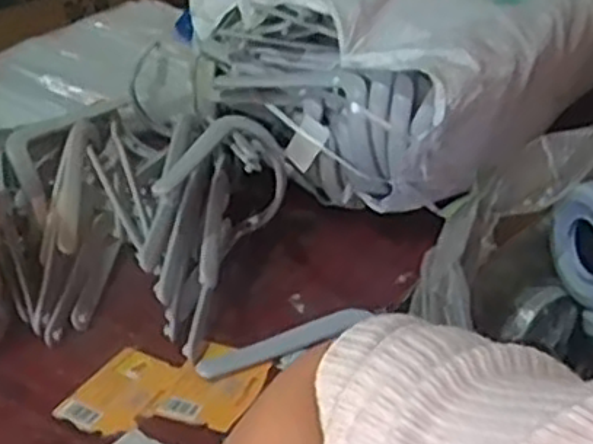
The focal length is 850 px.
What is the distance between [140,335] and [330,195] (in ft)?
0.897

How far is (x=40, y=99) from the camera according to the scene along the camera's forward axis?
1.179 meters

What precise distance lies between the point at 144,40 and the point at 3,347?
727mm

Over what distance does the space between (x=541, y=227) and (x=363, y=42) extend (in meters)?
0.279

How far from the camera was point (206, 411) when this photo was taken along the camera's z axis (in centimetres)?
69.6

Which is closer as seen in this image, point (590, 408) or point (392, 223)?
point (590, 408)

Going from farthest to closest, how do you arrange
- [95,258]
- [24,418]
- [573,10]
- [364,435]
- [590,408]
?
[573,10]
[95,258]
[24,418]
[364,435]
[590,408]

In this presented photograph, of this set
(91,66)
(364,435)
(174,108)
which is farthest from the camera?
(91,66)

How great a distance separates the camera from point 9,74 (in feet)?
4.158

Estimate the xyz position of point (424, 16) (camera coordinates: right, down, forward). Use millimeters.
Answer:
(132, -212, 892)

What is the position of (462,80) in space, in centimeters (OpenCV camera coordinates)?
(15.8, -13.5, 82.5)

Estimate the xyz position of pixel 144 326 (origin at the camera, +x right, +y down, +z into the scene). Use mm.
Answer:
(-143, 99, 797)

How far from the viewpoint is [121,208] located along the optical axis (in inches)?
33.77

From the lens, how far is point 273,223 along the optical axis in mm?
940

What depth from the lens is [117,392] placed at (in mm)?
724

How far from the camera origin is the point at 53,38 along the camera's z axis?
138.0 centimetres

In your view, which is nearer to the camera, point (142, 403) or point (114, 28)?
point (142, 403)

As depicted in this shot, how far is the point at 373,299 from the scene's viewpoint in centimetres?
86.3

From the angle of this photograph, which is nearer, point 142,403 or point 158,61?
point 142,403

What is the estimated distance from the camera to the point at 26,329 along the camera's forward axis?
802mm

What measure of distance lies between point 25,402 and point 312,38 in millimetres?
462

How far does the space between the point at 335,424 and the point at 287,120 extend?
58.3cm

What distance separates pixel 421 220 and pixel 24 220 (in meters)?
0.406
